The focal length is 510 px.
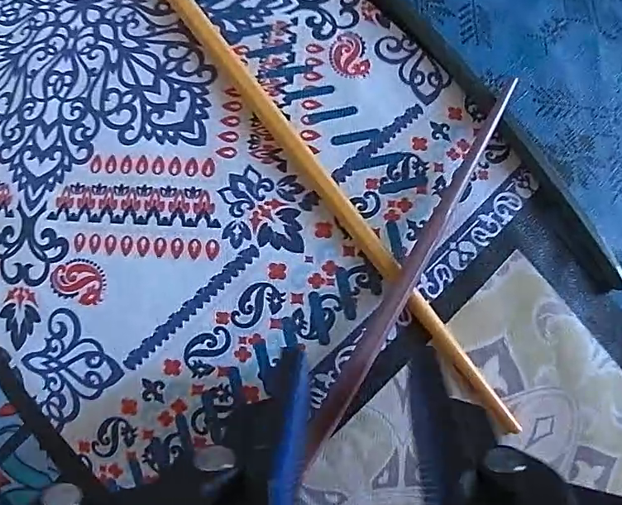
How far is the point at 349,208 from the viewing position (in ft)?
0.466

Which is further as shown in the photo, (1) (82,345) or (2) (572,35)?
(2) (572,35)

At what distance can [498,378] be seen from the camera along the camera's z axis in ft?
0.455

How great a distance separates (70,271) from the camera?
0.453 ft

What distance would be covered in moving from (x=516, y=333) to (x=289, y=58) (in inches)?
4.35

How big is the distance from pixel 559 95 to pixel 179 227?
134mm

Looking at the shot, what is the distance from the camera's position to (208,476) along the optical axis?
78 mm

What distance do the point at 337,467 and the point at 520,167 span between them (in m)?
0.107

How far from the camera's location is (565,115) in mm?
156

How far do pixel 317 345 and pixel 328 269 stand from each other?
0.071 feet

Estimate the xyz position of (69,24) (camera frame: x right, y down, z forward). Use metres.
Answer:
(-0.087, -0.079, 0.152)

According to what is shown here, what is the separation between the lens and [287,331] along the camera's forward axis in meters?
0.139

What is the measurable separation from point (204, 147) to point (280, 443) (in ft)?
0.301

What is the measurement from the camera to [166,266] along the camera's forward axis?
14.0cm

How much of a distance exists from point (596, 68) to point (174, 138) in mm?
153

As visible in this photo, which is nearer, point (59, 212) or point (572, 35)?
point (59, 212)

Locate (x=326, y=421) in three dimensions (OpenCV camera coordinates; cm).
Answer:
(0.4, 4.6, 13.3)

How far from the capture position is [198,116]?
14.8 centimetres

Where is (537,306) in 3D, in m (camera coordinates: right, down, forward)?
(0.068, 0.017, 0.143)

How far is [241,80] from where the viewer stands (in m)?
0.147
